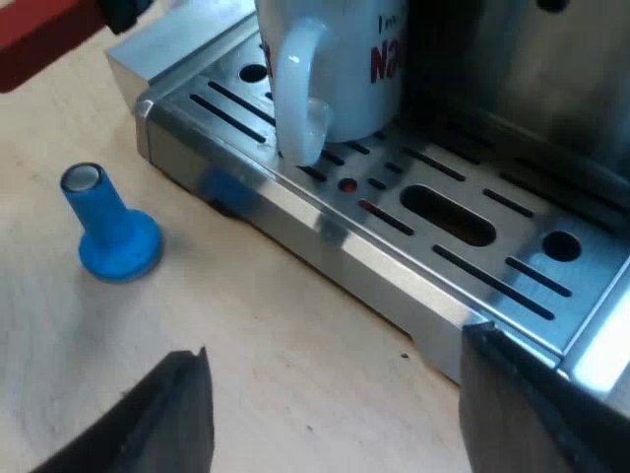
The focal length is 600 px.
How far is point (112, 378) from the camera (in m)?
0.34
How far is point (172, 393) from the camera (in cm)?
10.7
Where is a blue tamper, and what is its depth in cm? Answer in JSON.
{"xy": [110, 232], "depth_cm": 35.4}
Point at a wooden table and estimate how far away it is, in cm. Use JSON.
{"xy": [295, 345], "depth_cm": 34.1}
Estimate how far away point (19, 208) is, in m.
0.42
